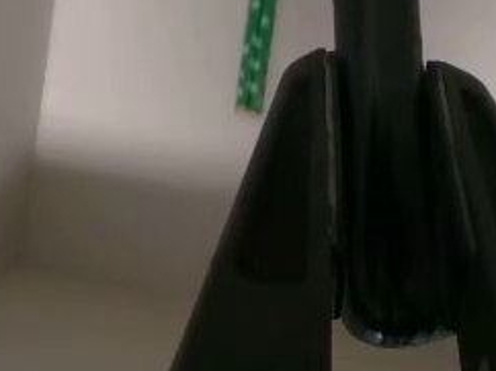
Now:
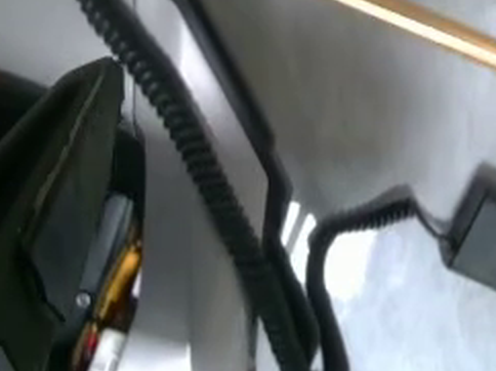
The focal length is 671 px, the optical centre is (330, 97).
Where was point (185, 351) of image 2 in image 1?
out of view
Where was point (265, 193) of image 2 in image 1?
out of view
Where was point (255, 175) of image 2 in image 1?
out of view
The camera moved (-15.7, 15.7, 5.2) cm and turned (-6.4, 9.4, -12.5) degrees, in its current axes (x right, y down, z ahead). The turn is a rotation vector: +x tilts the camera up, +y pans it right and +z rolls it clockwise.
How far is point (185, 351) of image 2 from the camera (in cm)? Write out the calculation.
In image 1: out of view, so can't triangulate
Depth by eye ~ 46.8 cm
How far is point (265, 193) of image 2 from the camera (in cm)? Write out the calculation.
In image 1: out of view, so can't triangulate
Depth by eye ~ 47.1 cm
